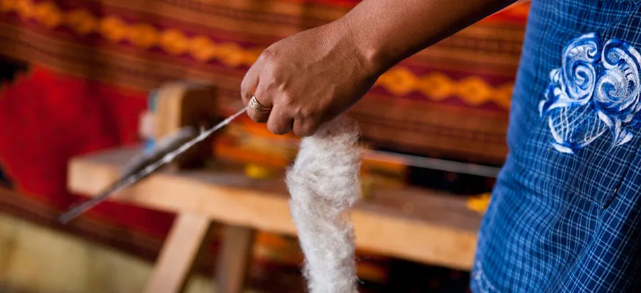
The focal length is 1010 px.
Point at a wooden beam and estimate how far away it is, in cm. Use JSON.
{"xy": [270, 209], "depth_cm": 159.2}
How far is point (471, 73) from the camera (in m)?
1.83
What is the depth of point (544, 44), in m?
1.06
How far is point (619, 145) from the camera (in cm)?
97.2
